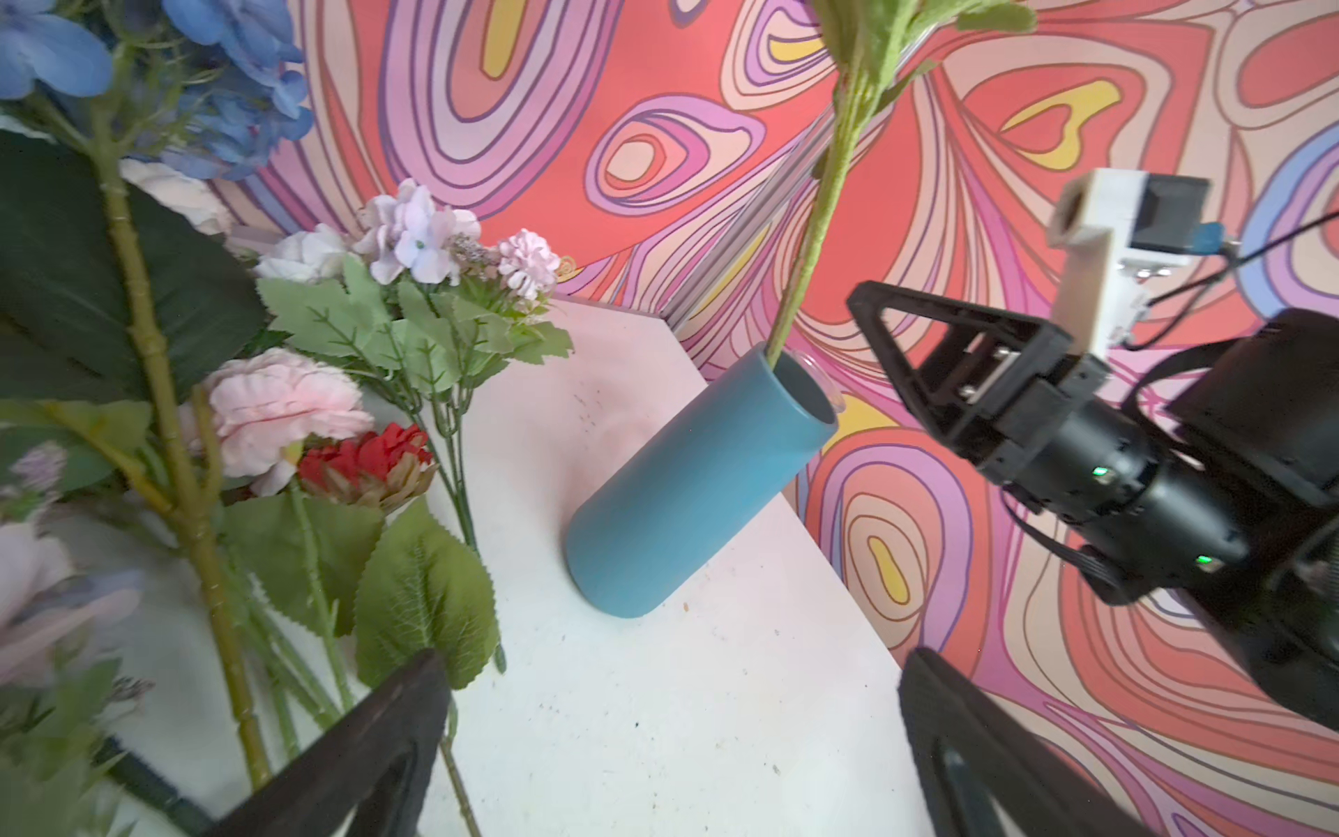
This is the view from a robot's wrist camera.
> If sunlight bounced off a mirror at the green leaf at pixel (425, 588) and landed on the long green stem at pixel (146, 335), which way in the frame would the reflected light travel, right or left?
left
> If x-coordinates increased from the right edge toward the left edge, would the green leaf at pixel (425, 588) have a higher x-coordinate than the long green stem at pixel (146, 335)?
no
